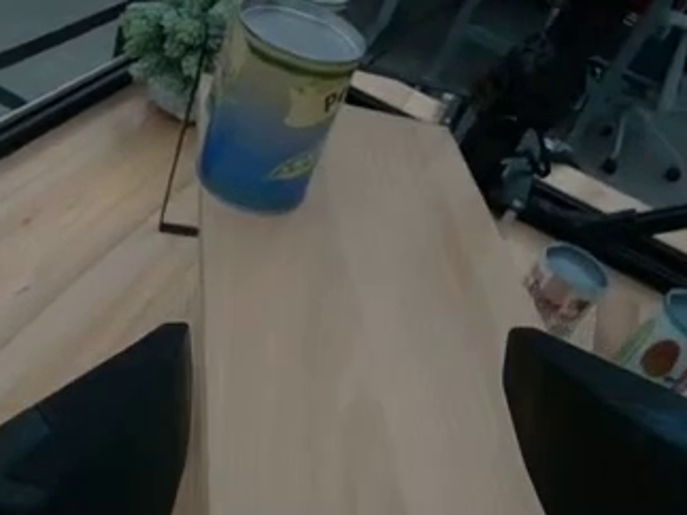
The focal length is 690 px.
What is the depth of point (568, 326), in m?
0.626
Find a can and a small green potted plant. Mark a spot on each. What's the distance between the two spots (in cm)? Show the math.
Can: pixel (298, 47), depth ≈ 33.4 cm
Small green potted plant: pixel (171, 24), depth ≈ 63.0 cm
Offset across the image ≈ 15.9 cm
Depth offset = 63.0 - 33.4 = 29.6 cm
Total distance = sqrt(offset across the image^2 + depth offset^2) = sqrt(15.9^2 + 29.6^2) = 33.6 cm
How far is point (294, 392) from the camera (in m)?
0.303
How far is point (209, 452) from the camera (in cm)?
26.9
